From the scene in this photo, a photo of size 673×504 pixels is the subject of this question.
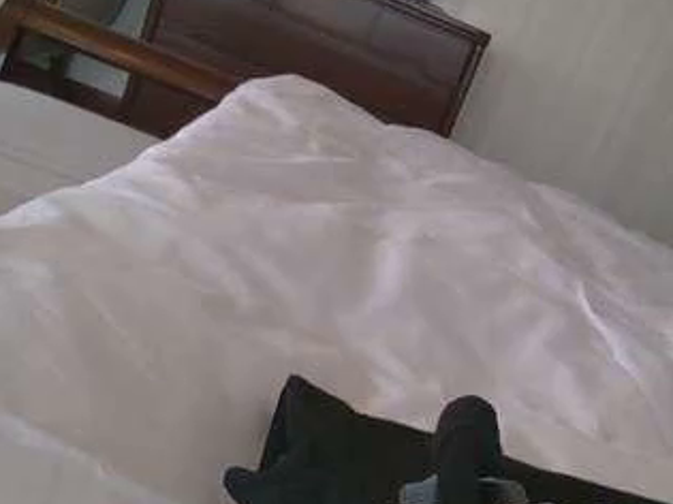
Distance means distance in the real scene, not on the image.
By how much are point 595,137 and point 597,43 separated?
1.258 feet

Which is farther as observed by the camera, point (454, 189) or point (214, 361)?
point (454, 189)

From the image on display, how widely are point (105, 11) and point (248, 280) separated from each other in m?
2.932

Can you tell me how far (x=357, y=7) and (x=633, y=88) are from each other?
1.269 meters

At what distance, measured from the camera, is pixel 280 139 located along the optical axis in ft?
3.262

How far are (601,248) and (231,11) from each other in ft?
6.950

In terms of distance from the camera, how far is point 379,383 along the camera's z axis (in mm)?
495

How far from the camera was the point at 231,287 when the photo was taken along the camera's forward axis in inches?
20.37

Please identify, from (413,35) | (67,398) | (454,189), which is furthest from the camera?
(413,35)

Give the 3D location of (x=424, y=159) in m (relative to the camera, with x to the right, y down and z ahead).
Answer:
(0.139, -0.145, 1.329)

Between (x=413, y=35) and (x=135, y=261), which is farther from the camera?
(x=413, y=35)

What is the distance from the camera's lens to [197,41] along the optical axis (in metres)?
3.025

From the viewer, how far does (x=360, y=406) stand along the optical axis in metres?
0.455

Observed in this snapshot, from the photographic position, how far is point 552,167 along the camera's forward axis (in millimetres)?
3578

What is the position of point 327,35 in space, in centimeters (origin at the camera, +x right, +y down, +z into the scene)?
(-2.4, -75.6, 301.4)

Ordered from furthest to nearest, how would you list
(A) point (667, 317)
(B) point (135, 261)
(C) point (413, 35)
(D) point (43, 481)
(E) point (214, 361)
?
(C) point (413, 35) > (A) point (667, 317) > (B) point (135, 261) > (E) point (214, 361) > (D) point (43, 481)

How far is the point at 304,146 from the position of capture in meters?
1.021

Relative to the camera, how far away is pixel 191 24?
3.011 meters

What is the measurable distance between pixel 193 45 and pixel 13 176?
2.017 metres

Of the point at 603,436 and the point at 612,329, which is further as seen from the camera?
the point at 612,329

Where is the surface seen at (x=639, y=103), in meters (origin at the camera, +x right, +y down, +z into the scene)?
(1.276, -0.625, 3.490)

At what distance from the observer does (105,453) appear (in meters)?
0.296

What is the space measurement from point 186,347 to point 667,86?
346.9cm
